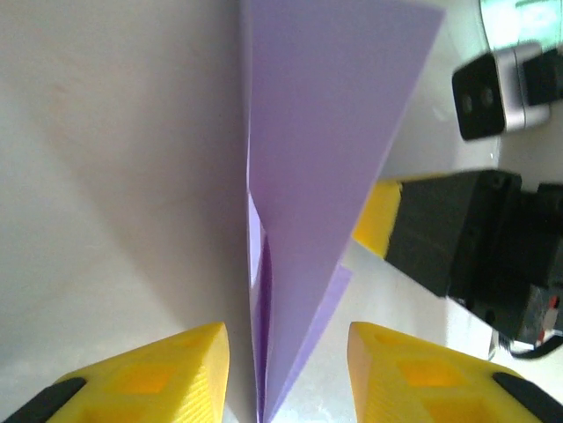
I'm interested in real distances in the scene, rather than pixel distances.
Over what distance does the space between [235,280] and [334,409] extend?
0.449 ft

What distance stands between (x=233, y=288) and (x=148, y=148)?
0.223ft

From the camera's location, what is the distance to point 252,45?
0.439ft

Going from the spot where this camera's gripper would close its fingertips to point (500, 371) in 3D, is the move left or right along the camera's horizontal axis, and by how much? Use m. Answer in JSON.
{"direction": "right", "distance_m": 0.039}

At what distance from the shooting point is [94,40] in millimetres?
96

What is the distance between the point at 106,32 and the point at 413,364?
0.116 metres

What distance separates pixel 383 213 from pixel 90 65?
0.123m

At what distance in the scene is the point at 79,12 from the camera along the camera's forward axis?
93 mm

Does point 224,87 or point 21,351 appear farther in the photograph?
point 224,87

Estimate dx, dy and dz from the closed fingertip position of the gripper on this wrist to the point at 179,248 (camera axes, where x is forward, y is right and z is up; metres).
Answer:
(0.032, -0.039, 0.021)

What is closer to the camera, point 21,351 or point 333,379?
point 21,351

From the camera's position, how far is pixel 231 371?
0.154 m

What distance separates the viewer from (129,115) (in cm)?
10.6

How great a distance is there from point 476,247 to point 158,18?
15.7 centimetres

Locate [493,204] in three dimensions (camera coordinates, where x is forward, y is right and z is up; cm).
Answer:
(15.8, 9.7, 0.3)

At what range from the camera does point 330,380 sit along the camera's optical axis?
216 millimetres

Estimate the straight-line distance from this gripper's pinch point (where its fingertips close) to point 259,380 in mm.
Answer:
84

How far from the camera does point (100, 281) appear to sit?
0.350 feet

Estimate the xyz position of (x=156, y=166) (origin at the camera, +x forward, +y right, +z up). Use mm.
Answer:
(115, -42, 15)

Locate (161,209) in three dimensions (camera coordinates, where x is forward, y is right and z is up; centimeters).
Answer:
(11.8, -4.1, 0.1)

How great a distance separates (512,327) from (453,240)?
0.133 ft

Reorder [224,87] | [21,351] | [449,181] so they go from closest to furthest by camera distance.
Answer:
1. [21,351]
2. [224,87]
3. [449,181]

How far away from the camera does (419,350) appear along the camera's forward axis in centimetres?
7.3

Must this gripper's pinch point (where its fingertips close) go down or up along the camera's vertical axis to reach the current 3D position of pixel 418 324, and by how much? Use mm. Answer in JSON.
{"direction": "down", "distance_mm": 70}

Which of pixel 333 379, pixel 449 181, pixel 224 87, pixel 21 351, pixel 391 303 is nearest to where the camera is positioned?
pixel 21 351

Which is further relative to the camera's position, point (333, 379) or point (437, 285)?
point (333, 379)

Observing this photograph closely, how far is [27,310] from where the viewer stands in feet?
0.306
